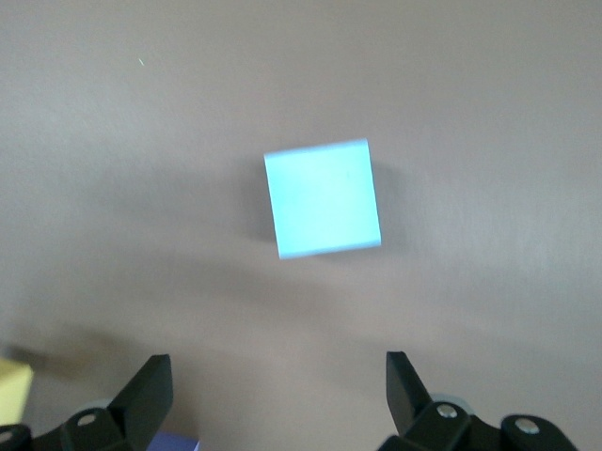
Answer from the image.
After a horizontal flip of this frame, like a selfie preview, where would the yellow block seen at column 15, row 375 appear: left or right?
right
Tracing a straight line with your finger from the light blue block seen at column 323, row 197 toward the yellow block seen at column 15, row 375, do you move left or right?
left
